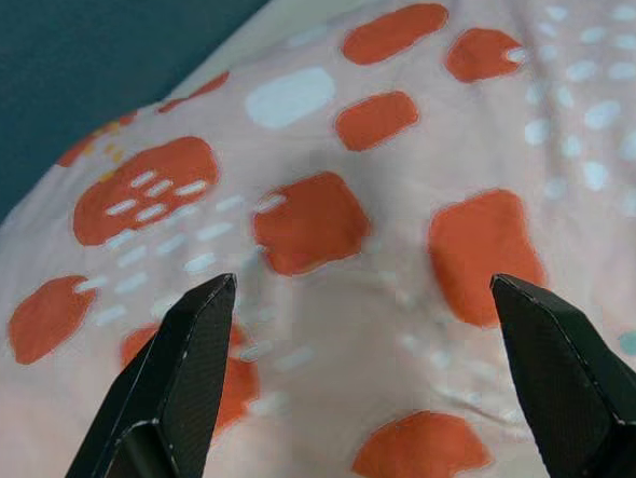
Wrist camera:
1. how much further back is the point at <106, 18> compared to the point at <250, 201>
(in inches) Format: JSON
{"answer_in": 8.3}
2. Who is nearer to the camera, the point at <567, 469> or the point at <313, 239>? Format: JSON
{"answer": "point at <567, 469>"}
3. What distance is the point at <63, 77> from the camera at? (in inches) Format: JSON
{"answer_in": 15.5}
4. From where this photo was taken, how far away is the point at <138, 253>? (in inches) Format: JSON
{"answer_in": 7.1}
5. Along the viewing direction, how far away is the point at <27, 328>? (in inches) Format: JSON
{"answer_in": 7.0}
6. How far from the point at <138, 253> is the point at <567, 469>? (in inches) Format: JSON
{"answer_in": 6.3}
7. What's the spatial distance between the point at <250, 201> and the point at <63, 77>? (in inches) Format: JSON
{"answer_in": 12.7}
